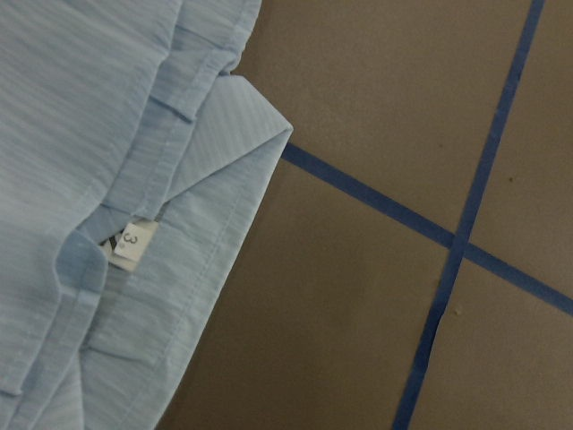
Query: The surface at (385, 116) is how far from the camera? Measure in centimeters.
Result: 24.3 cm.
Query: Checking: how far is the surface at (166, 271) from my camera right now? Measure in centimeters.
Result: 19.1 cm.
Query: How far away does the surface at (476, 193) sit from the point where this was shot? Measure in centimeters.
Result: 25.6 cm.
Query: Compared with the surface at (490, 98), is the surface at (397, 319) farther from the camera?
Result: No.
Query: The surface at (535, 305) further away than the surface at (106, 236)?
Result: Yes.
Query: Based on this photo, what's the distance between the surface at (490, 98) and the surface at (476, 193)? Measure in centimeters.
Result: 6.6 cm.
